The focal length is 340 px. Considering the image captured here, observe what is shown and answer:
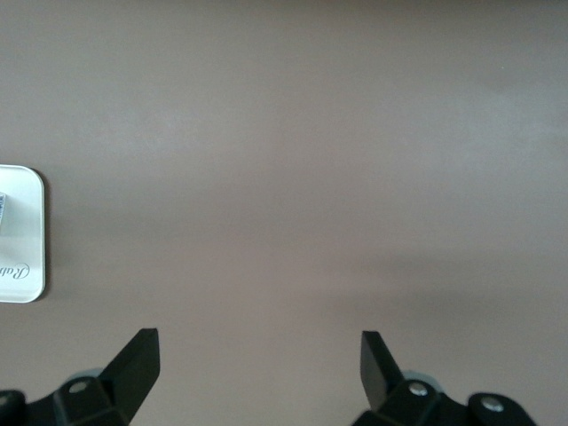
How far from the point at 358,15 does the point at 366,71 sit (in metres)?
0.08

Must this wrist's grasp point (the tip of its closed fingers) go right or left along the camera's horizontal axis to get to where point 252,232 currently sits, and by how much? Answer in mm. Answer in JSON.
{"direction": "left", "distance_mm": 44}

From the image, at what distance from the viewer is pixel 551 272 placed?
1.881 ft

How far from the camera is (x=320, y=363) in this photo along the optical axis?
1.920 feet

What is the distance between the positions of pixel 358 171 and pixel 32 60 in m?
0.53

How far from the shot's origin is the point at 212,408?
0.59 m

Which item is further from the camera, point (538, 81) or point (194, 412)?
point (194, 412)

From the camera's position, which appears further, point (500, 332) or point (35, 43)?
point (500, 332)

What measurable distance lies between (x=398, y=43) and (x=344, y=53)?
0.277 feet

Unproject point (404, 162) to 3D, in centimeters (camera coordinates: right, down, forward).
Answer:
(18.9, -8.3, 54.9)

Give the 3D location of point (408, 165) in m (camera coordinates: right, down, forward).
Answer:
(0.196, -0.078, 0.550)

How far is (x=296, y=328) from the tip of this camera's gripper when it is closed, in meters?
0.44

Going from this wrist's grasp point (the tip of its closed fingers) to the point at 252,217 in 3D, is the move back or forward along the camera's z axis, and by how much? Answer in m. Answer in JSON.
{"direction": "forward", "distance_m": 0.391}

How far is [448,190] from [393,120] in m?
0.14

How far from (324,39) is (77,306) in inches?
23.17

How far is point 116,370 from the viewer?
11.6 cm

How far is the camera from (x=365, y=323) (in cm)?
57.8

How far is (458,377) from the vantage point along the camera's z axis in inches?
23.28

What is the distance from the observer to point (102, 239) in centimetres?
55.5

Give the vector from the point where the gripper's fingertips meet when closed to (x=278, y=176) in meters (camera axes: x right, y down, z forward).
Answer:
(-0.002, -0.121, 0.385)

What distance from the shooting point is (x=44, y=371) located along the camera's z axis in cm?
57.9

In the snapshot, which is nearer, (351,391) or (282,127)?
(282,127)

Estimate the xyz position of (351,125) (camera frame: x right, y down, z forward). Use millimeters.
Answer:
(103, -140, 541)

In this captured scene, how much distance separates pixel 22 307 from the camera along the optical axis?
0.57 m

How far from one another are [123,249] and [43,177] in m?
0.17
